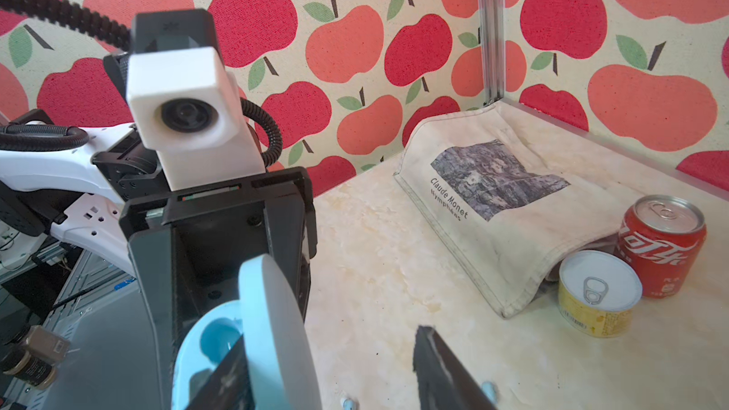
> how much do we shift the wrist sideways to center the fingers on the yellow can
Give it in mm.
Right 309 millimeters.
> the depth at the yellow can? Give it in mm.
353 millimeters.
